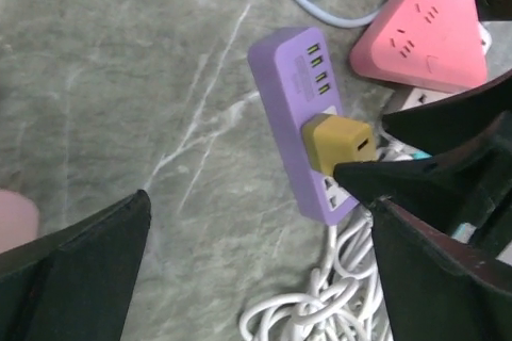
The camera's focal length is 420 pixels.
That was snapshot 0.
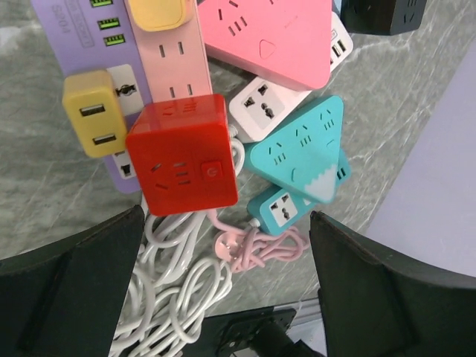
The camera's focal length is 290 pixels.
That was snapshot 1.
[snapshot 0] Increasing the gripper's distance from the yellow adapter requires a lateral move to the left.
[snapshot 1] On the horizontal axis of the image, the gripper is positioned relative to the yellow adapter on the right.
